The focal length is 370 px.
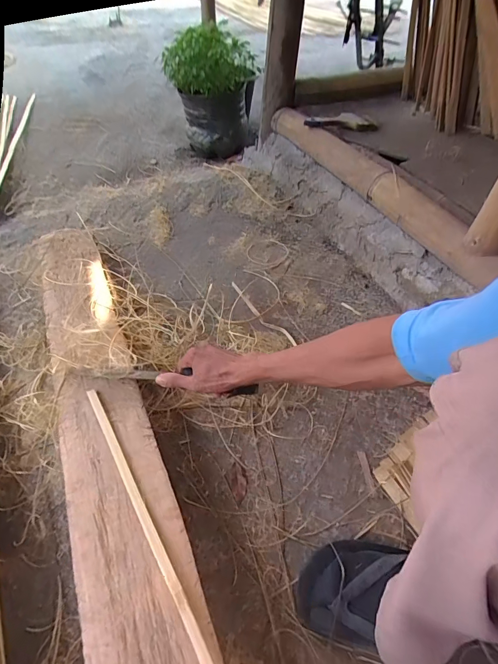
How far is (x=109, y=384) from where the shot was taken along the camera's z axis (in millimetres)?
583

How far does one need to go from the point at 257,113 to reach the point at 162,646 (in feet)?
5.52

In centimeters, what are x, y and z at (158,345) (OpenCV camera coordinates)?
(-16.3, 2.4, 66.9)

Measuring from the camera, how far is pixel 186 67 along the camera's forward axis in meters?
1.10

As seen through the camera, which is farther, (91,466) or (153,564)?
(91,466)

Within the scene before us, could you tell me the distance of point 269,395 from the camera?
0.66 metres

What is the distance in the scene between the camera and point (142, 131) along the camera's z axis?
148.6 centimetres

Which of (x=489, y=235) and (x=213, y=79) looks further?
(x=213, y=79)

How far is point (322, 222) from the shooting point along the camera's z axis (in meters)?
1.02

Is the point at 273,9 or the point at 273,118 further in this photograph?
the point at 273,118

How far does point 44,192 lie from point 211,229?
60.4 centimetres

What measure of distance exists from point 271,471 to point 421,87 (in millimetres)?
1232

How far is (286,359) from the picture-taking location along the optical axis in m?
0.47

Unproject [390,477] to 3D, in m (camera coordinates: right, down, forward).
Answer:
(0.222, 0.229, 0.579)

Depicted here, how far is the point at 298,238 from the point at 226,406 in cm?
56.3

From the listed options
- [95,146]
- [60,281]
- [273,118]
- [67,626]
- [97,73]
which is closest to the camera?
[67,626]

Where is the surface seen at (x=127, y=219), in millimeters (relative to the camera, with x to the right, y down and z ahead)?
(-336, -312, 1024)

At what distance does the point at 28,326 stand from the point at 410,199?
85.1cm

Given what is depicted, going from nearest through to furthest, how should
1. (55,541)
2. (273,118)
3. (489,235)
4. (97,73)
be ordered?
(55,541), (489,235), (273,118), (97,73)

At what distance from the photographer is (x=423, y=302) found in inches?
31.85

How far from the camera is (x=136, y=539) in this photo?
1.424 ft

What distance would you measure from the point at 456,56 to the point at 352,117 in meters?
0.36

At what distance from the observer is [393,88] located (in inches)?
46.86
